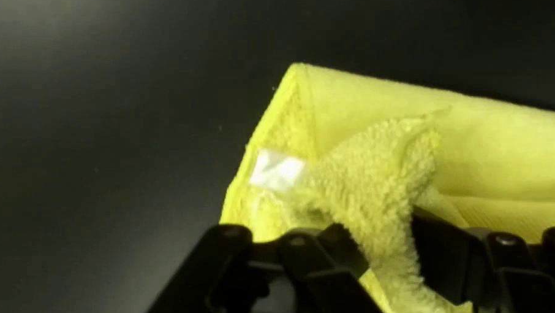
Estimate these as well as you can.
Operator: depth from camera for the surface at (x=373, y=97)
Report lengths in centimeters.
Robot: 18.9 centimeters
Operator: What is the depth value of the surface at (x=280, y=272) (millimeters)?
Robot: 116 millimeters
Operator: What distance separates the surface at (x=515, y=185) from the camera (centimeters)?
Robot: 18.9 centimeters
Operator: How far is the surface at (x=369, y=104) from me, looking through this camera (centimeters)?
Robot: 18.9 centimeters
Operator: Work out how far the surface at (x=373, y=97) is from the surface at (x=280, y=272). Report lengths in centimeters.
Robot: 10.0 centimeters
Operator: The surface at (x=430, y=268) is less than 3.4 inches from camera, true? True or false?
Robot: false
